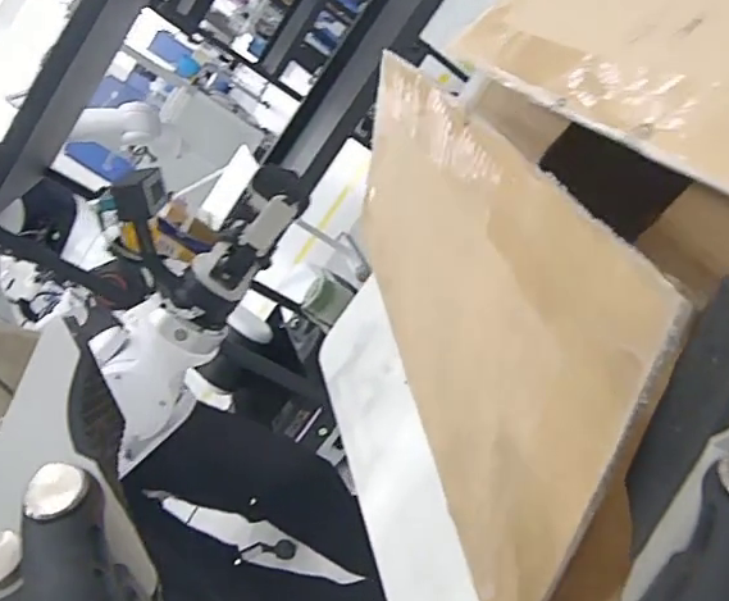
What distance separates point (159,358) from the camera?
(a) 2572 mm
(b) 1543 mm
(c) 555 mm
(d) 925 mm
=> c
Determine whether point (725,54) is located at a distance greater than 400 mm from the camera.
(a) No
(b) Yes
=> a
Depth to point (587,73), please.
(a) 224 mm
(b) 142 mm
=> a
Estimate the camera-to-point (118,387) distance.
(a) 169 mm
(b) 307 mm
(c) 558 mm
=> c
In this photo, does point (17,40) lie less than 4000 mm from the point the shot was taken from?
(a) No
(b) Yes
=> a
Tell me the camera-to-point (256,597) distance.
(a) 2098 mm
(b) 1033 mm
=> b
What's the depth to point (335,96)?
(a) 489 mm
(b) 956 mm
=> b
